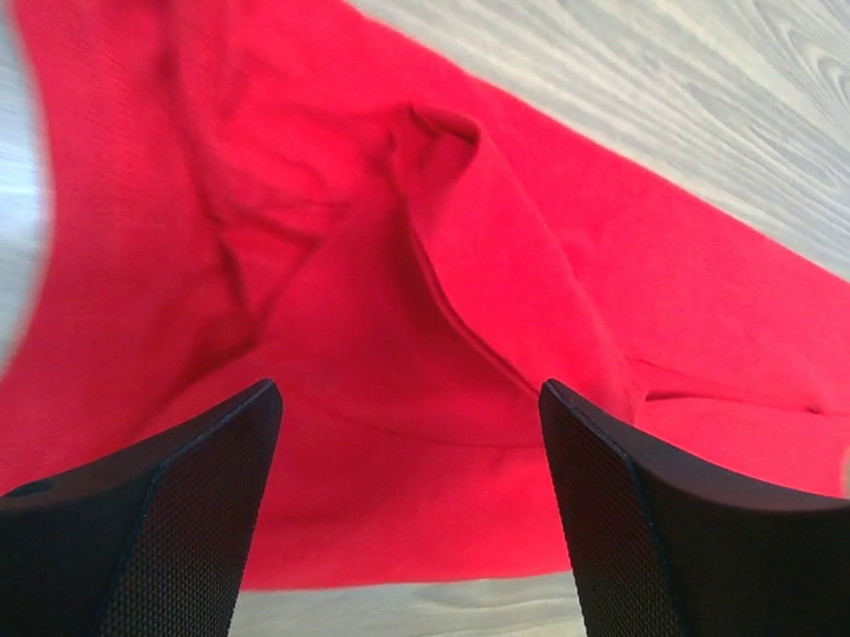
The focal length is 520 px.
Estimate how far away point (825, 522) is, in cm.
4.3
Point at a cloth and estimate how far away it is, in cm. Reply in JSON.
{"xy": [296, 202], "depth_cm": 20.4}
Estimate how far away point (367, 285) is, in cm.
22.3
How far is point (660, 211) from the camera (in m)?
0.312
